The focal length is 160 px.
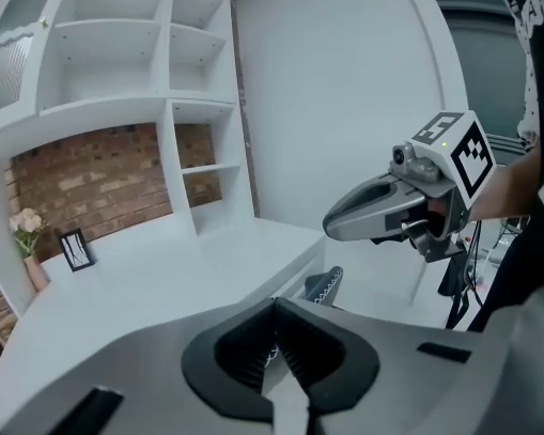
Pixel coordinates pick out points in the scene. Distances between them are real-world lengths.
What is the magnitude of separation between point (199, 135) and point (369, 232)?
933 millimetres

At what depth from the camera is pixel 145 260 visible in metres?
0.447

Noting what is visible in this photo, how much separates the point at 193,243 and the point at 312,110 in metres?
0.802

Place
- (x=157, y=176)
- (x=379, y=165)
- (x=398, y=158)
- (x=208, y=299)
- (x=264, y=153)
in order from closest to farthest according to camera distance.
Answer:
1. (x=398, y=158)
2. (x=208, y=299)
3. (x=379, y=165)
4. (x=157, y=176)
5. (x=264, y=153)

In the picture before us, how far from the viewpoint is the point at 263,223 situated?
660 millimetres

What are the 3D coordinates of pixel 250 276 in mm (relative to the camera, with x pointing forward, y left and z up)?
(353, 49, -135)

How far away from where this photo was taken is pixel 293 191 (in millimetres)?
947

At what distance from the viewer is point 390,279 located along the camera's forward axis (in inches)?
26.24

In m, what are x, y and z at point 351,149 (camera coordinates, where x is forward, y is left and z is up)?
(0.649, -0.353, 0.308)

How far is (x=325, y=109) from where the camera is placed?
25.99 inches

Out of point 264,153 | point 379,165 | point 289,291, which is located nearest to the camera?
point 289,291

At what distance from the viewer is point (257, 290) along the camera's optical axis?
1.034ft

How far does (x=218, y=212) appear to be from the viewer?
81.0 cm

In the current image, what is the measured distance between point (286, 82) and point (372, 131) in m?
0.536

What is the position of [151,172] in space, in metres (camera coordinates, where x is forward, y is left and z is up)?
(0.650, 0.574, 0.217)

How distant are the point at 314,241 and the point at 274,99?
2.763ft

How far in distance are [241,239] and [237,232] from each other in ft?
0.230

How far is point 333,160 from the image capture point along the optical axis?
2.373ft

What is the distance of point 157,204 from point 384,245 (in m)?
1.104

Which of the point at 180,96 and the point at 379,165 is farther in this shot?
the point at 379,165

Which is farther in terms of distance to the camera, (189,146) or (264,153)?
(264,153)

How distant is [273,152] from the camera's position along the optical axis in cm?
95.6

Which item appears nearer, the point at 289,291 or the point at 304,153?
the point at 289,291
